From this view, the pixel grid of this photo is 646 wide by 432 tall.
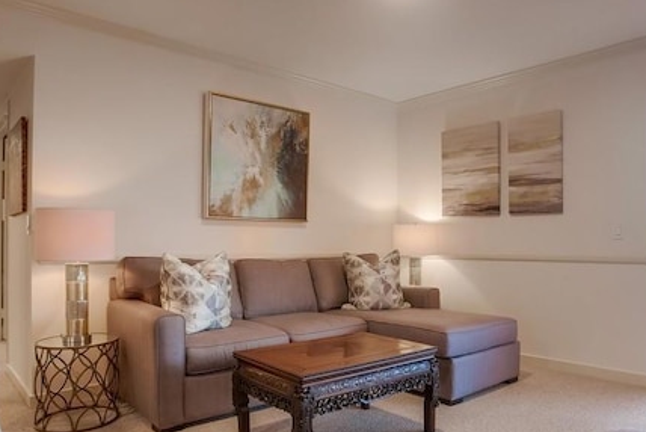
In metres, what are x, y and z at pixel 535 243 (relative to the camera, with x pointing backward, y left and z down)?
(-4.03, -1.72, 0.23)

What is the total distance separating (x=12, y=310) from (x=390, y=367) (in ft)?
9.89

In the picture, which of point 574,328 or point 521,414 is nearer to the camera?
point 521,414

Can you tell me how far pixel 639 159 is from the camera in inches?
138

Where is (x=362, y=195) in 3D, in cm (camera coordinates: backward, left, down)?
(-491, -39, -19)

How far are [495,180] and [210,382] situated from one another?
2.86 meters

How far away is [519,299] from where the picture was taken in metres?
4.10

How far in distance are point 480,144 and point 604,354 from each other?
1965mm

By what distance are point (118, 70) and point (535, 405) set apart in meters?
3.41

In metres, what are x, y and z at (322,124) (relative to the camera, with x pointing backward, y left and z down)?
(-4.63, 0.00, -0.80)

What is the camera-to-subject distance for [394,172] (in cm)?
519

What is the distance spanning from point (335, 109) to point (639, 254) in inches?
108

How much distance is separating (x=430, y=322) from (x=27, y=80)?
116 inches

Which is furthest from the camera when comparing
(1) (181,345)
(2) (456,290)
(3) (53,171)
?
(2) (456,290)

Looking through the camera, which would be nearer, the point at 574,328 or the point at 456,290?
the point at 574,328

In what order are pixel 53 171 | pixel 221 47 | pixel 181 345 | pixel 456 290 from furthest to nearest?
1. pixel 456 290
2. pixel 221 47
3. pixel 53 171
4. pixel 181 345

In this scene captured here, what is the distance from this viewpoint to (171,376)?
2.64 metres

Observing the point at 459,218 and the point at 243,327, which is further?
the point at 459,218

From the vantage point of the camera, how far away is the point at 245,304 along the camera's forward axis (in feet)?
11.9

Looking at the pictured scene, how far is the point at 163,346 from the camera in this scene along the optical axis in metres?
2.63

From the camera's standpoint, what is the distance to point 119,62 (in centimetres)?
352

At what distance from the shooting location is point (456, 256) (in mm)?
4573

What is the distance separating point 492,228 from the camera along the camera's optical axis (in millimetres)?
4323
